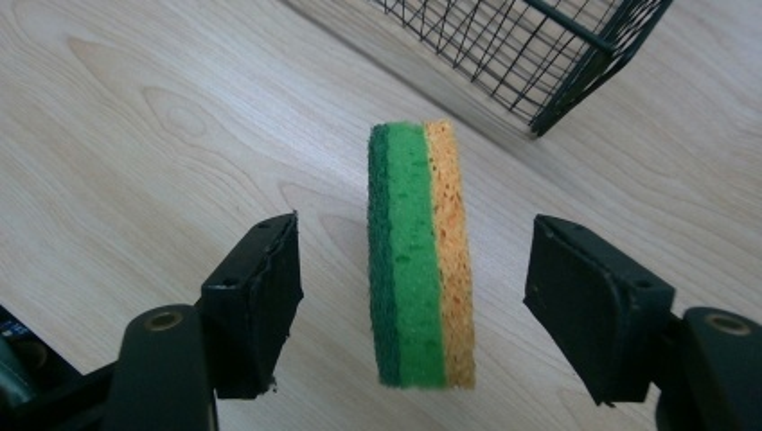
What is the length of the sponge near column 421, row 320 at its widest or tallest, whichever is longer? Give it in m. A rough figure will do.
0.08 m
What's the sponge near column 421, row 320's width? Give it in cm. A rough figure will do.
3 cm
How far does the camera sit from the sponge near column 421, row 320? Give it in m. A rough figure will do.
0.11 m
